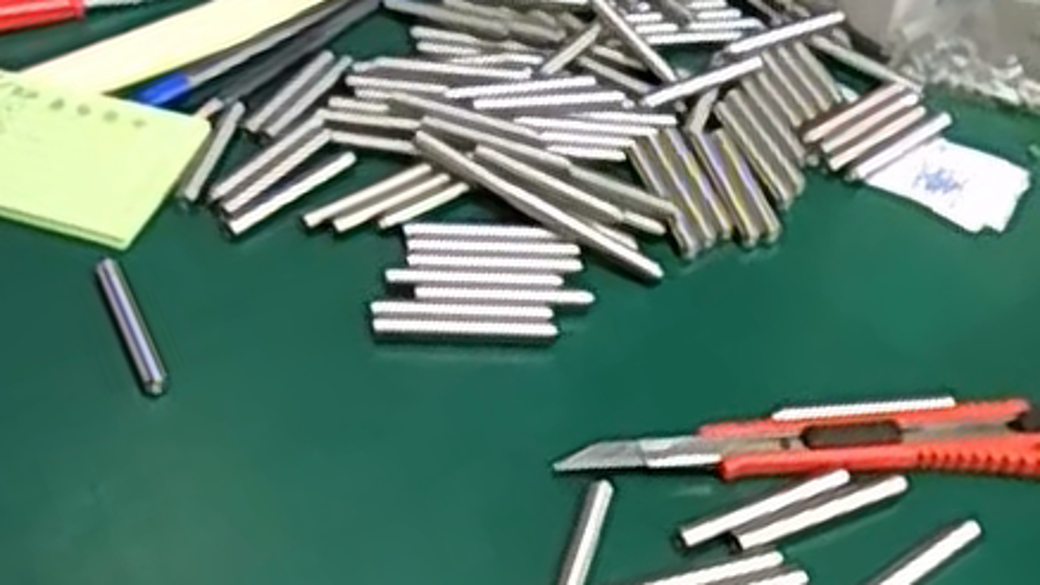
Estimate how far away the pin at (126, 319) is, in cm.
50.0
